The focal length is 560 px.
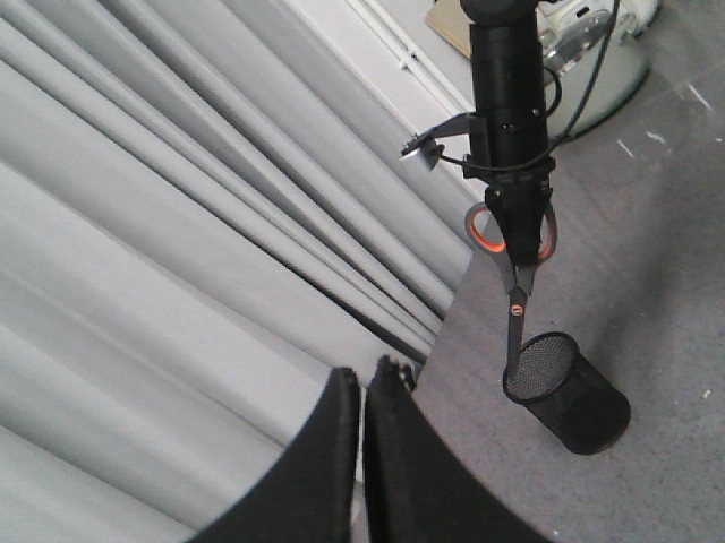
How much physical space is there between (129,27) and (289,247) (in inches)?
15.63

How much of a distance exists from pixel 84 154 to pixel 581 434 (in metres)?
0.673

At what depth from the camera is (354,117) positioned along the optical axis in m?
1.035

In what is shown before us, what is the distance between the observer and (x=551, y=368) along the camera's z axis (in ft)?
1.860

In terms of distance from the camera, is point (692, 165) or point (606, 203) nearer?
point (692, 165)

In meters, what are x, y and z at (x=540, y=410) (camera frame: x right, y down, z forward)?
(0.175, 0.158, 0.552)

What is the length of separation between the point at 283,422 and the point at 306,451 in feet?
2.426

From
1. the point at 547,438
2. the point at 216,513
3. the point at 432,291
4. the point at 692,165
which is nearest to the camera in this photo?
the point at 547,438

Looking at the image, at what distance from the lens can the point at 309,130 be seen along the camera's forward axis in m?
0.959

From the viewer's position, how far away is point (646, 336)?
625mm

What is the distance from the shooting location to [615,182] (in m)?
0.888

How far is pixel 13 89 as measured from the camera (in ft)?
2.244

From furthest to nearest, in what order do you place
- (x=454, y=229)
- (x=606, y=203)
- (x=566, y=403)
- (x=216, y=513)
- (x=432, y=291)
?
(x=454, y=229) → (x=432, y=291) → (x=606, y=203) → (x=216, y=513) → (x=566, y=403)

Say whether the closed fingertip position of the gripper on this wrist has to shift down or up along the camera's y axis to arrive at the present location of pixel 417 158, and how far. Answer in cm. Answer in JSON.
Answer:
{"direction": "up", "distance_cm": 10.8}

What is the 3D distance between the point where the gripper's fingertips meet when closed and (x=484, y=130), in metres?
0.368

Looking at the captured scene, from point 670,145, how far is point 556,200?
200mm

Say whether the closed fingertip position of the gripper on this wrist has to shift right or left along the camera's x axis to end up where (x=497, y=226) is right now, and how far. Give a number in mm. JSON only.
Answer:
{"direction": "right", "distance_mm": 123}

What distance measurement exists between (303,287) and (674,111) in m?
0.661

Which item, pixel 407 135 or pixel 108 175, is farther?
pixel 407 135

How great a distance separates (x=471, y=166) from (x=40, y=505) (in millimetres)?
542

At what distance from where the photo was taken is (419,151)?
0.464 metres

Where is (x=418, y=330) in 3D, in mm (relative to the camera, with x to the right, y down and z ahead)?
(96, 142, 965)

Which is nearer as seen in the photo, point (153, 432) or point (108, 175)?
point (153, 432)

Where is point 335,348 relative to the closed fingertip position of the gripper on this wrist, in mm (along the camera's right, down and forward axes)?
(-43, 126, 772)

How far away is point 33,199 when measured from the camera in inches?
25.45

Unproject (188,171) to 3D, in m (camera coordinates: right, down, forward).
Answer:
(-0.243, -0.108, 0.780)

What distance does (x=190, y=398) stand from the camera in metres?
0.719
